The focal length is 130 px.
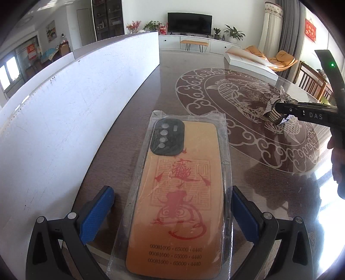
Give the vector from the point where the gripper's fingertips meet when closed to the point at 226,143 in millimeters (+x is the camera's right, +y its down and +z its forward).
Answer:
(64, -42, 7)

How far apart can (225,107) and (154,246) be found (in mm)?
205

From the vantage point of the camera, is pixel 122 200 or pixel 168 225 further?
pixel 122 200

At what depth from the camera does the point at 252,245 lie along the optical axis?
80mm

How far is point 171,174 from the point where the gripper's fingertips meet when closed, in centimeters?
2.3

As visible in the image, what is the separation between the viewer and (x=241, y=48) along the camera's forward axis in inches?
70.26

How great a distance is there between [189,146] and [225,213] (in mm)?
72

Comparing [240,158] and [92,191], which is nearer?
[92,191]

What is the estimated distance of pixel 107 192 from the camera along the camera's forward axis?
0.319ft

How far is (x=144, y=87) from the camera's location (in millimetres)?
233

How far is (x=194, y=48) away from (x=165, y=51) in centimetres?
228.6

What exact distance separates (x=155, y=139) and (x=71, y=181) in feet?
0.316

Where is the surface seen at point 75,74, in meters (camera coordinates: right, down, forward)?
(-0.080, -0.065, 0.080)

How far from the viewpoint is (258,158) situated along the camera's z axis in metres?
0.136

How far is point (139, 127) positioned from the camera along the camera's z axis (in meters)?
0.166

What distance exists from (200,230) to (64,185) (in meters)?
0.122

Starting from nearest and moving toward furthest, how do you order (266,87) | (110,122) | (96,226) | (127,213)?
(96,226) → (127,213) → (110,122) → (266,87)

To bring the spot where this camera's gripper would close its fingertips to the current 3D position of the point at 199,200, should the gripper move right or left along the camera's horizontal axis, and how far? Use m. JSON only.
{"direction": "right", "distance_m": 0.024}

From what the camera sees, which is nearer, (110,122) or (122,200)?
(122,200)

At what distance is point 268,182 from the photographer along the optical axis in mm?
117

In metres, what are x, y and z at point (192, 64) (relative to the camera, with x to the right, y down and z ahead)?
(0.068, -0.249, 0.324)

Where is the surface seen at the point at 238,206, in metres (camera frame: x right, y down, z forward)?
(0.054, 0.044, 0.087)

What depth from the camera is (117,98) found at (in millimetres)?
166

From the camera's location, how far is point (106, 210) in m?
0.094

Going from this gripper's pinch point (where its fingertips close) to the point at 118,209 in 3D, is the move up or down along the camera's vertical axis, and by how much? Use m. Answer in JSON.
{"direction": "down", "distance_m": 0.020}

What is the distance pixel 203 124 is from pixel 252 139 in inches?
2.92

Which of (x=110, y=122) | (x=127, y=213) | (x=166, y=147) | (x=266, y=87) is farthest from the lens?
(x=266, y=87)
